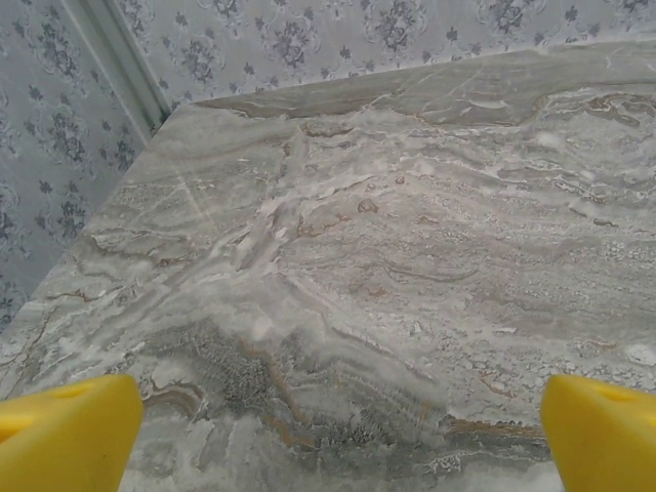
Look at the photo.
| distance camera to point column 8, row 190 | 0.339 m |
| point column 171, row 83/point column 434, row 76 closer to camera | point column 434, row 76 |
| camera range gap point column 418, row 47 over point column 313, row 154 | 0.102 m |
| point column 484, row 34 z distance from camera | 0.422 m |
| estimated depth of point column 28, row 256 | 0.353 m |
